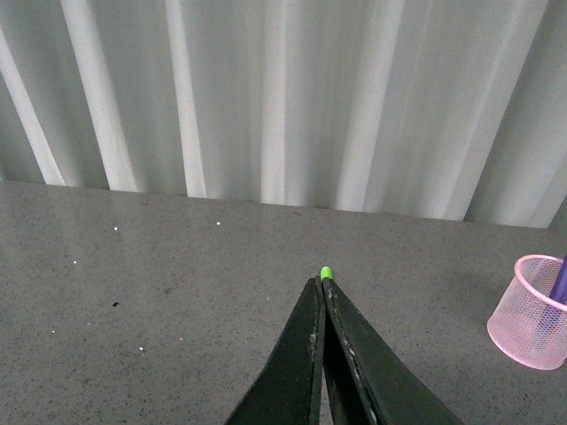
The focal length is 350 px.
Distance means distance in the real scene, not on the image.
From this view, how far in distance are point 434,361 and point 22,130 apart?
779 millimetres

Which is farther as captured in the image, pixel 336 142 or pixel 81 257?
pixel 336 142

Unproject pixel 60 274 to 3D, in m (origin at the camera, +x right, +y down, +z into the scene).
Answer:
(-0.306, 0.079, 0.482)

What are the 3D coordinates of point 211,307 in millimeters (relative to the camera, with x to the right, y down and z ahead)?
(-90, 113, 444)

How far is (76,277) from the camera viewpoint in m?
0.478

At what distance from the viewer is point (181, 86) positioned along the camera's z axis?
555 mm

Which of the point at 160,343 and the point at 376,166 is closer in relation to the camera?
the point at 160,343

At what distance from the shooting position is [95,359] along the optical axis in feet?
1.225

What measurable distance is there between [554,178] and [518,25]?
27.4 centimetres

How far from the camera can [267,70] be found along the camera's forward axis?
0.538 metres

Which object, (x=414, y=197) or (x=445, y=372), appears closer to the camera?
(x=445, y=372)

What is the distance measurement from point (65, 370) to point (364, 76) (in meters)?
0.538

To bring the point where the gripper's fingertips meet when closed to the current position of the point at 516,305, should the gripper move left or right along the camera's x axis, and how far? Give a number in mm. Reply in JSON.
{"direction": "right", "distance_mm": 249}

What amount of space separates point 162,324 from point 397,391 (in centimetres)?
40.5

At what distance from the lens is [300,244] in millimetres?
570

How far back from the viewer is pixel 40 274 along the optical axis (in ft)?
1.582

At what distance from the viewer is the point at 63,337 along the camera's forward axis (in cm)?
39.5

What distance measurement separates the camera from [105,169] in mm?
670

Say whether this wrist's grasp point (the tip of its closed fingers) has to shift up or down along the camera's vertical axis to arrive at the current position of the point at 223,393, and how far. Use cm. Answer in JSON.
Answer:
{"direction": "down", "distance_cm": 15.2}

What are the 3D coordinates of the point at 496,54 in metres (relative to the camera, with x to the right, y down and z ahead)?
(0.300, -0.230, 0.492)

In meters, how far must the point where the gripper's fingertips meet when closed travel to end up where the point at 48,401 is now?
0.361

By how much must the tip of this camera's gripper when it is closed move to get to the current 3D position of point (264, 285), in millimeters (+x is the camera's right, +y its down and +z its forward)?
(-35, 71, 382)

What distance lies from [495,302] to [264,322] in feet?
1.041

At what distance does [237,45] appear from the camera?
0.552m

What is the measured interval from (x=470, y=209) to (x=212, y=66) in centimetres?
54.1

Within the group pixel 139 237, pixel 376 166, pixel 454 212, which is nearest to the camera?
pixel 139 237

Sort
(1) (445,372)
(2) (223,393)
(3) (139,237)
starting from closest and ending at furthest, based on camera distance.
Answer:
1. (2) (223,393)
2. (1) (445,372)
3. (3) (139,237)
